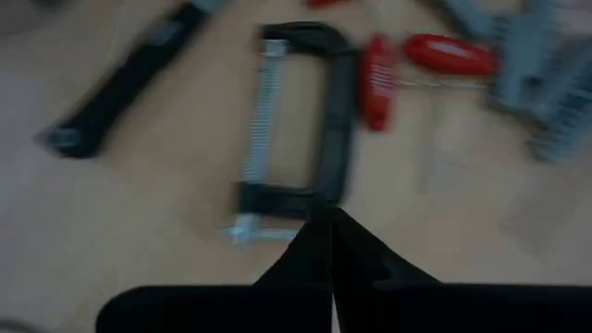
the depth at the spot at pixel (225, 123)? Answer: 23.5cm.
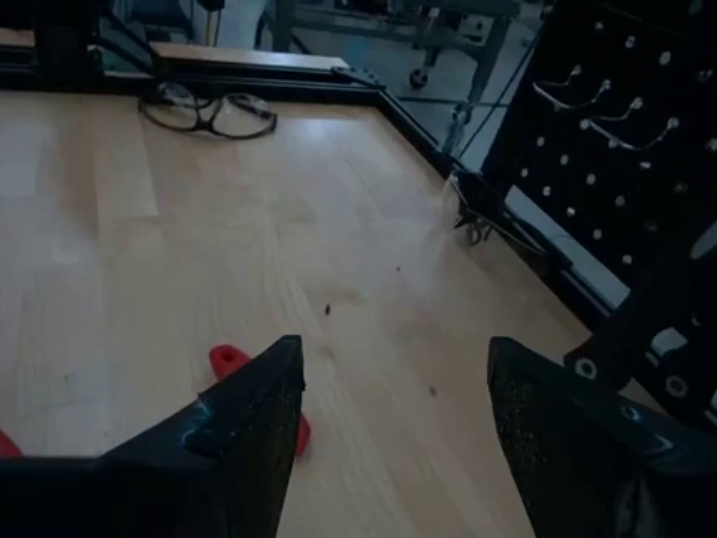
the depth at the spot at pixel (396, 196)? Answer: 48.6cm.
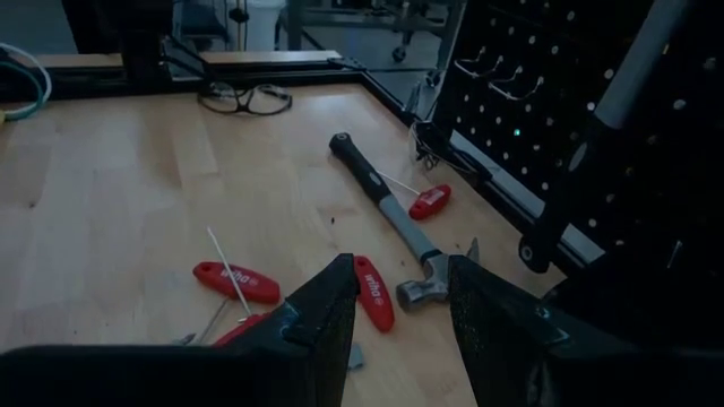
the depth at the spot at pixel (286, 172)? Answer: 46.0cm.
